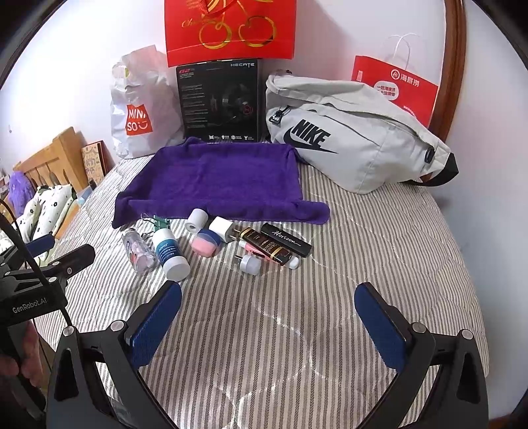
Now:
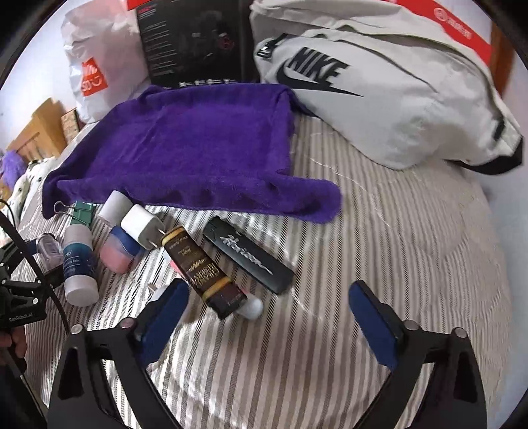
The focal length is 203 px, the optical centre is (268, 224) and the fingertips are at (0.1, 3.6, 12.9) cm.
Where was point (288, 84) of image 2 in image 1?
[292, 145]
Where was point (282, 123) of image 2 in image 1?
[294, 173]
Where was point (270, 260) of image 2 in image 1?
[299, 240]
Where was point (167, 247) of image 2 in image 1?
[244, 237]
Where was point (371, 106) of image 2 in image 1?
[343, 159]
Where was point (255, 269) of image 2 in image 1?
[292, 245]
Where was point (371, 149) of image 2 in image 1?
[346, 184]
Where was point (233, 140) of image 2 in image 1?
[263, 182]
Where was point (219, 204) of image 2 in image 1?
[267, 217]
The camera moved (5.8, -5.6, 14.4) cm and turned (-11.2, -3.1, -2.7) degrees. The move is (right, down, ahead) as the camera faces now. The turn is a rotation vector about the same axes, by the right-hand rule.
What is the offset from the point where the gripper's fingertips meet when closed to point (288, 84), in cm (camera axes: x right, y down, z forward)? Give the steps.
Match in image 1: (292, 145)
Lens distortion: noticeable, but triangulation still works here
With the camera's turn undone = (292, 145) rotated by (11.2, 3.1, 2.7) degrees = (312, 96)
Parallax in x = 312 - 288 = 24 px
Pixels from centre = 312 - 268 = 44 px
Depth = (focal length * move right - pixels from centre * move ahead) / parallax = (203 * 5.8 - 44 * 14.4) / 24 = (1177.4 - 633.6) / 24 = 543.8 / 24 = 22.7 cm
Right of the camera ~ 2.7 cm
Down from the camera ~ -18.8 cm
Offset = (right, down, depth) - fingertips = (2.7, -18.8, 22.7) - (0.1, 3.6, 12.9) = (2.6, -22.4, 9.8) cm
Is that point where the fingertips would close? no
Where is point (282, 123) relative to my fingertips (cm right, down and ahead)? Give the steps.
Match in image 1: (294, 173)
Lens distortion: small
With the camera's turn undone = (294, 173) rotated by (11.2, 3.1, 2.7) degrees = (311, 129)
Parallax in x = 311 - 282 = 29 px
Pixels from centre = 311 - 268 = 43 px
Depth = (focal length * move right - pixels from centre * move ahead) / parallax = (203 * 5.8 - 43 * 14.4) / 29 = (1177.4 - 619.2) / 29 = 558.2 / 29 = 19.2 cm
Right of the camera ~ 1.5 cm
Down from the camera ~ -10.3 cm
Offset = (right, down, depth) - fingertips = (1.5, -10.3, 19.2) - (0.1, 3.6, 12.9) = (1.4, -13.9, 6.3) cm
Is that point where the fingertips would close? no
